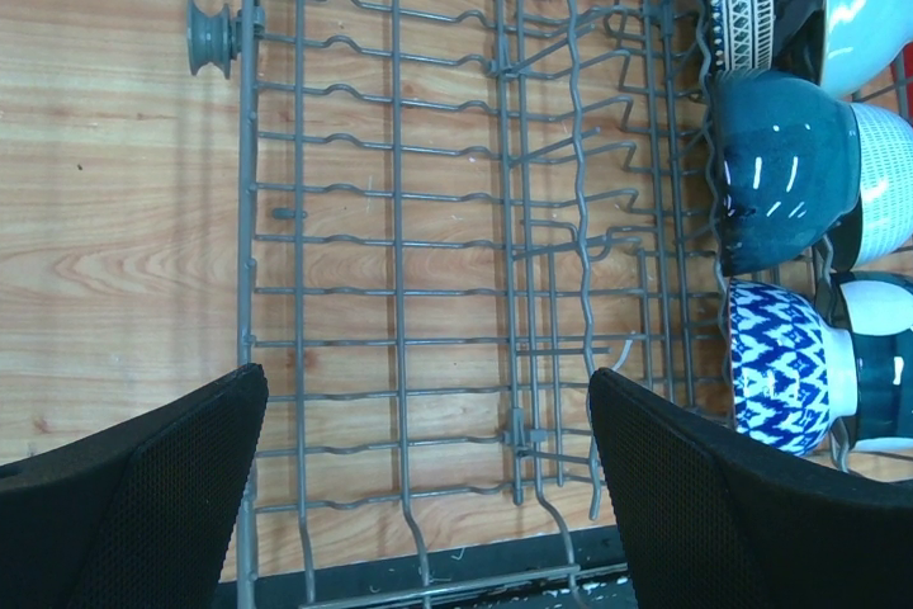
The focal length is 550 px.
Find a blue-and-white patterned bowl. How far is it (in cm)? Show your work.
Pixel: (791, 354)
Endpoints: (730, 370), (853, 362)
Span in the image = √((853 − 730)² + (370 − 362)²) = 123 px
True span ≈ 6.8 cm
Distance = focal length × true span / span in the image = 550 × 6.8 / 123 = 30.4 cm
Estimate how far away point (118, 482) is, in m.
0.079
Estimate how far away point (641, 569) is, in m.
0.111
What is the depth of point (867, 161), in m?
0.312
